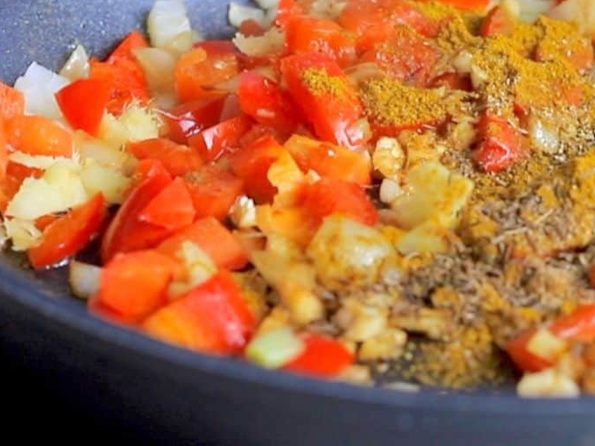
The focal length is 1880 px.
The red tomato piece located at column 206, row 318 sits 39.9cm from the camera.
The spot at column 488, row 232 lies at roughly 42.7cm from the camera.
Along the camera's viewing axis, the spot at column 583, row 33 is 51.3cm out.
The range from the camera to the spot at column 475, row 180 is 45.2cm.
